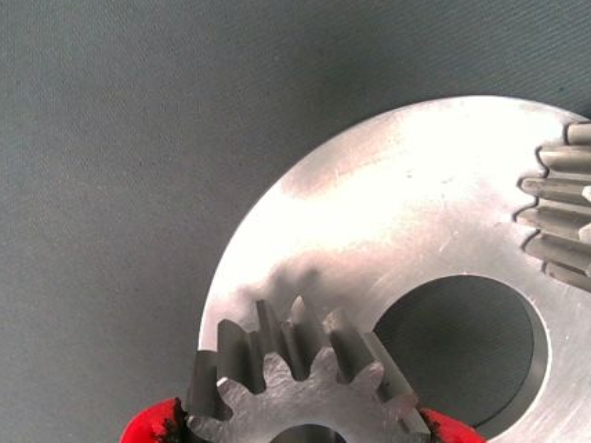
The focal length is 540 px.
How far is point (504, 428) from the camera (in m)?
0.15
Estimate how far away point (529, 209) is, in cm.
13.2
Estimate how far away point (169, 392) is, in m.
0.15
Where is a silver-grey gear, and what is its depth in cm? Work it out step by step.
Pixel: (303, 405)
Edges: (187, 425), (426, 431)
Apparent size = √((426 − 187)² + (431 − 425)²) = 239 px
True size ≈ 3.8 cm
Distance from the camera = focal length × true size ÷ apparent size = 540 × 3.8 ÷ 239 = 8.6 cm
